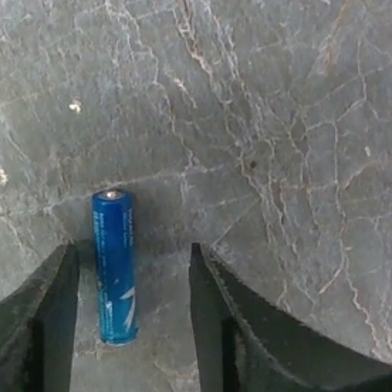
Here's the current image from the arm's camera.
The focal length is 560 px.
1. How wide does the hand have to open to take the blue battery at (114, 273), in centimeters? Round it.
1cm.
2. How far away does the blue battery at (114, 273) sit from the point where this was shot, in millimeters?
147mm.
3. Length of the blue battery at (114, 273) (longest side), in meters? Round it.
0.04m.
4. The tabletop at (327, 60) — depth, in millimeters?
147mm.
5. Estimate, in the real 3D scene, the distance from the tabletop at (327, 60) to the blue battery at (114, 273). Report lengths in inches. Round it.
3in.
